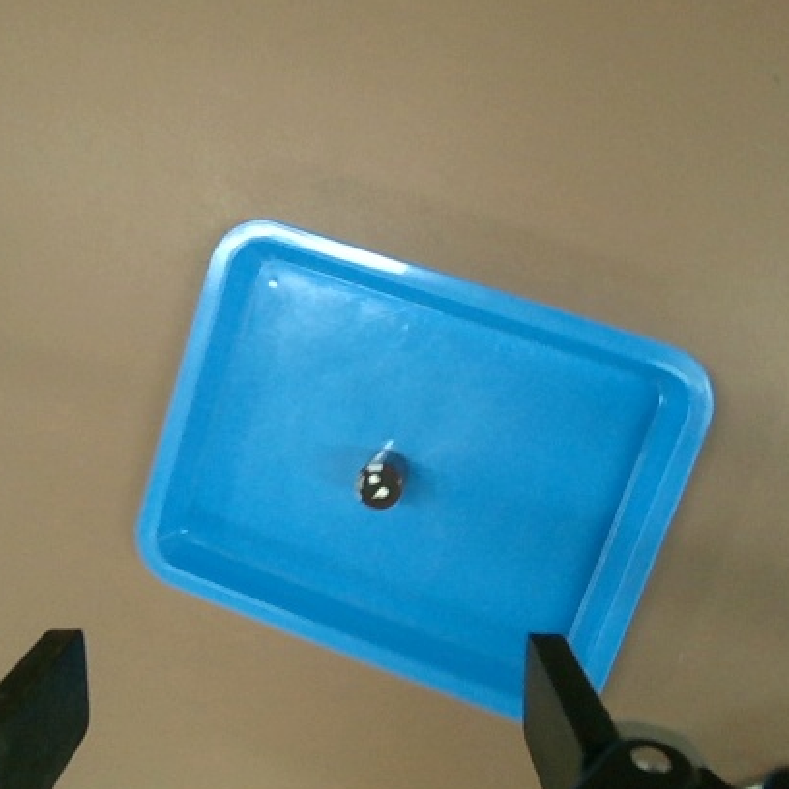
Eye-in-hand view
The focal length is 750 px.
1. Does reaching the blue tray seen at (546, 426) mean moving the hand left or right? Format: JSON
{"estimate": "right"}
2. How far in front of the end effector tip, along its axis, is the blue tray seen at (546, 426), in cm? Format: JSON
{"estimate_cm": 34.1}
